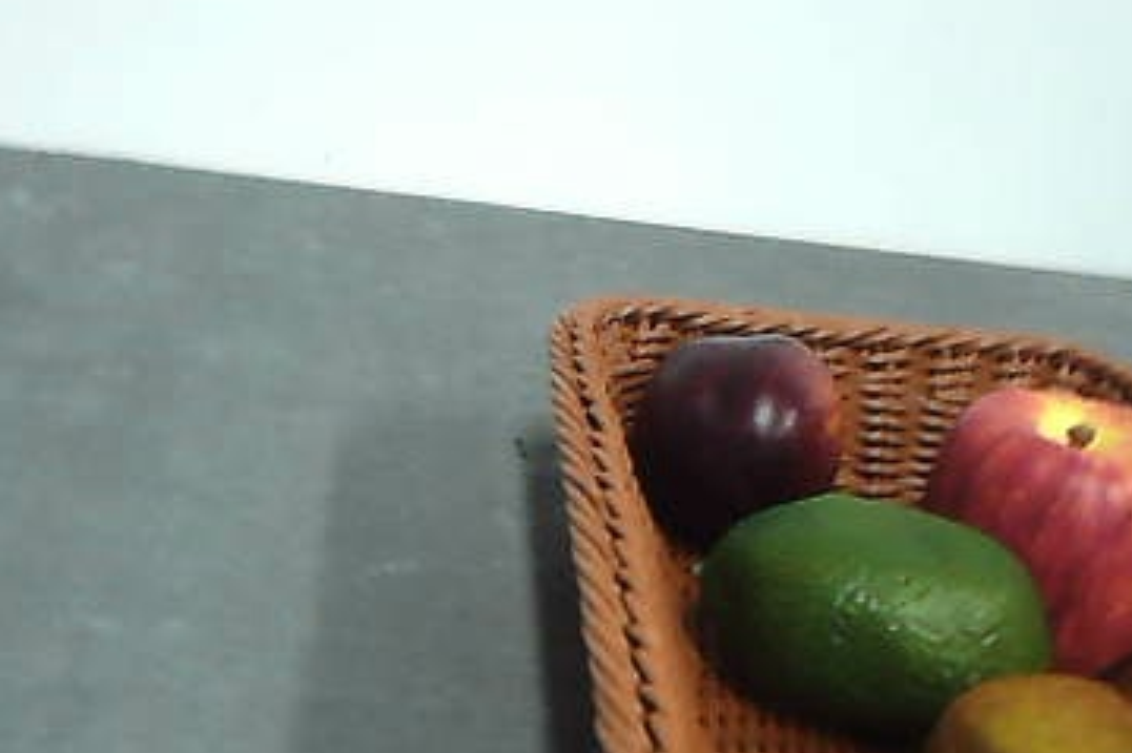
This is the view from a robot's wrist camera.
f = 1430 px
Can the hand, opened 10 centimeters, get around the green fruit at [852, 609]? (yes/no)
Yes.
Is the dark red fruit at [742, 417] nearer to the camera than the green fruit at [852, 609], or the other way round? Use a full sentence.
Looking at the green fruit at [852, 609] and the dark red fruit at [742, 417], the camera sits closer to the green fruit.
How far does the red-and-yellow apple at [1086, 483] lie from the point of view of this shot, in cm? Use a full sentence.
The distance from the camera to the red-and-yellow apple at [1086, 483] is 35.4 centimeters.
Give me a length estimate for the green fruit at [852, 609]. Report lengths in cm. Use a full sentence.
At its longest, the green fruit at [852, 609] measures roughly 8.2 centimeters.
